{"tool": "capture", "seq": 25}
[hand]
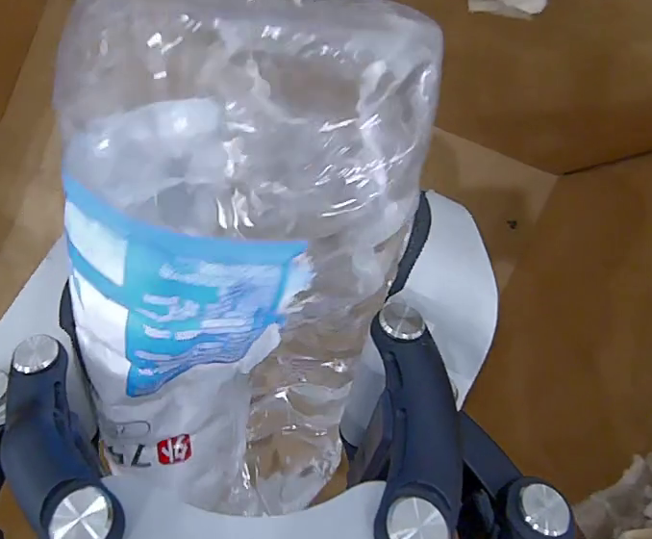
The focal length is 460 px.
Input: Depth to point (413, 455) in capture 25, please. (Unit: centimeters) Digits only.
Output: 7.4
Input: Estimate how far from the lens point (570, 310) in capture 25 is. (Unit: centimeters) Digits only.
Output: 19.0
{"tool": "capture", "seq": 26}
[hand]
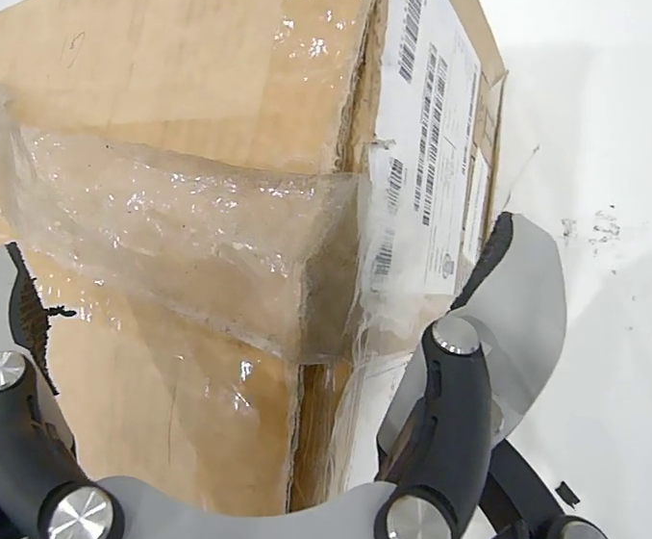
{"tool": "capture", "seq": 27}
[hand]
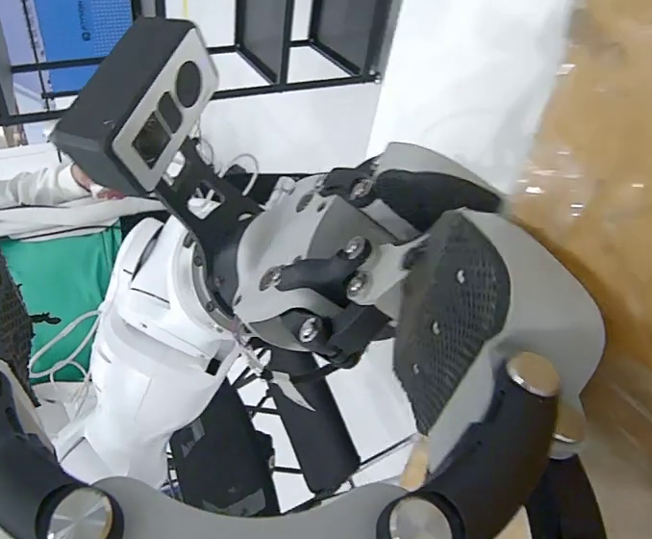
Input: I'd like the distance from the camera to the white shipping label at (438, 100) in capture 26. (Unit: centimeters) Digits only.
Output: 15.7
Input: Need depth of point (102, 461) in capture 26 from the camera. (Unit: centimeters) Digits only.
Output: 15.0
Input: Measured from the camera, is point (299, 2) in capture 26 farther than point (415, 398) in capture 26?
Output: yes
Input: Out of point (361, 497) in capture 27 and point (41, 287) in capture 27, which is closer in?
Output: point (361, 497) in capture 27
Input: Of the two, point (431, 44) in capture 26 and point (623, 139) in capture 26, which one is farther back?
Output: point (623, 139) in capture 26
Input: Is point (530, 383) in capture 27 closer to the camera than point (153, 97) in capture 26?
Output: yes
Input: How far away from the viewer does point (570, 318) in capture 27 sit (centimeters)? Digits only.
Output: 8.8
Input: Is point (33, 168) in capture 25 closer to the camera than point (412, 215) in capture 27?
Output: no
